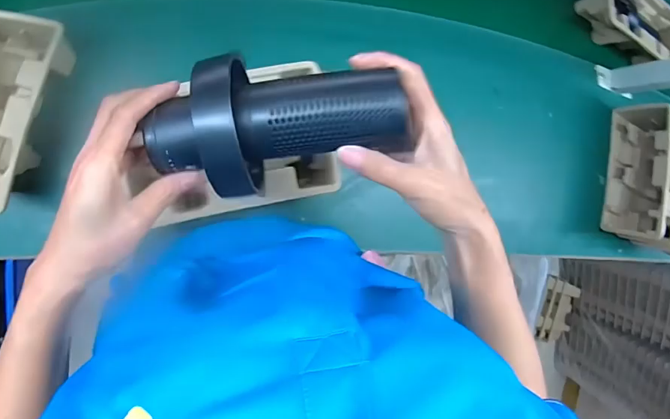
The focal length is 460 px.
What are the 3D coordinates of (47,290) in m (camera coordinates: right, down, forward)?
(-0.182, 0.047, 0.250)

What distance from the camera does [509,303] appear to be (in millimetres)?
346

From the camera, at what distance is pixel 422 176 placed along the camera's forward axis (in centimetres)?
30.7

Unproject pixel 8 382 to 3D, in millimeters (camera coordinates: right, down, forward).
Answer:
(-225, 115, 244)

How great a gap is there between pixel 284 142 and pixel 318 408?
17.3 centimetres

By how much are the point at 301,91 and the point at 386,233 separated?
0.36 metres

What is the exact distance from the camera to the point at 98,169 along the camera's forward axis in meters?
0.26

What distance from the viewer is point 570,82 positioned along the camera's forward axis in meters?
0.71

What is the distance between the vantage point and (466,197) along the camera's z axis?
0.32 metres

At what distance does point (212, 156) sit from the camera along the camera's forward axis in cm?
27.0

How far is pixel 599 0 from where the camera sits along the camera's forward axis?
65.1 centimetres

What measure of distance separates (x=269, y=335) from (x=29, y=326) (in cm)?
18.1

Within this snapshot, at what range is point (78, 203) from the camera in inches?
10.03

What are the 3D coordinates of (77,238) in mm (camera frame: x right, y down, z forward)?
(-159, 14, 255)

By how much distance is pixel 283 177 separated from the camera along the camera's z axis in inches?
18.96
